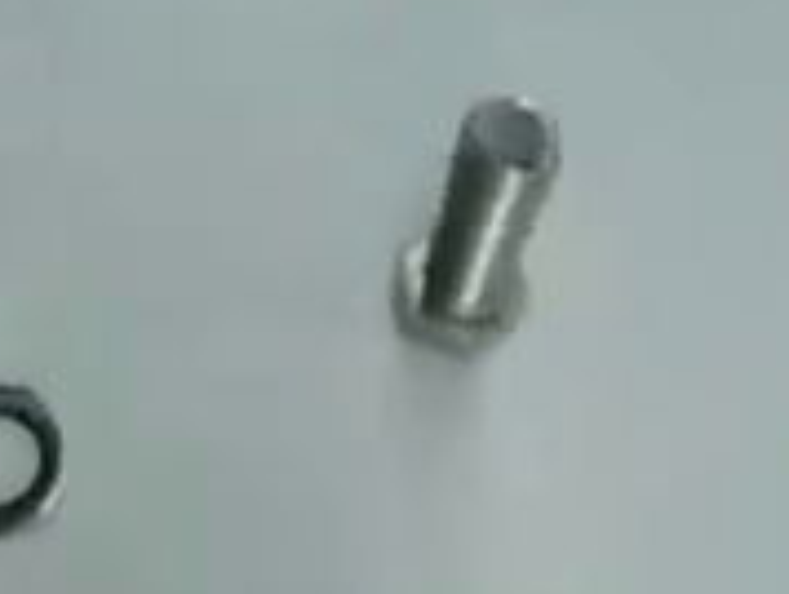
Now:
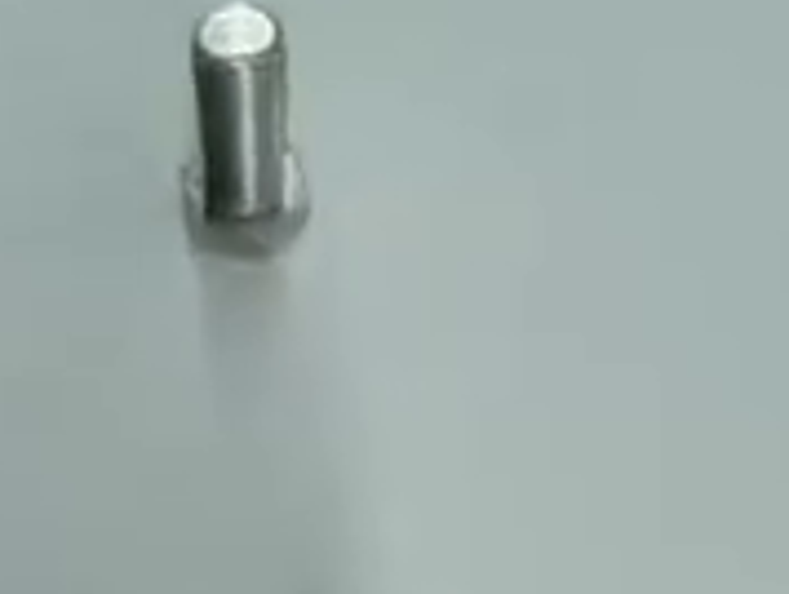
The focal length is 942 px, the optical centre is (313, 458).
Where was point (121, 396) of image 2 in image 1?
[305, 490]
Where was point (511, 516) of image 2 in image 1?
out of view
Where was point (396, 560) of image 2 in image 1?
out of view
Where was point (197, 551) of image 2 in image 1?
out of view
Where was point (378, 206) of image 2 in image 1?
[590, 321]
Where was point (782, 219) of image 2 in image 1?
out of view
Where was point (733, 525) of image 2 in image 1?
out of view
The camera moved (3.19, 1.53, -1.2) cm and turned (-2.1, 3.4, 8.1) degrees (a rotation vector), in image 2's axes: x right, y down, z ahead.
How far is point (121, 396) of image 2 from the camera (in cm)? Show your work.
Same point in image 1: (305, 490)
Lens distortion: small
With the camera's turn undone = (305, 490) rotated by (2.1, -3.4, -8.1) degrees = (251, 460)
Parallax in x = 251 - 121 = 130 px
Pixels from centre = 251 - 313 = -62 px
Depth = (focal length · move right - pixels from centre · move ahead) / parallax = (942 · 3.19 - (-62) · (-1.2)) / 130 = (3004.98 - 74.4) / 130 = 2930.58 / 130 = 22.5 cm
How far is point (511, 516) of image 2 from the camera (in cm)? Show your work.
Same point in image 1: out of view, so can't triangulate
Depth ≈ 21.5 cm
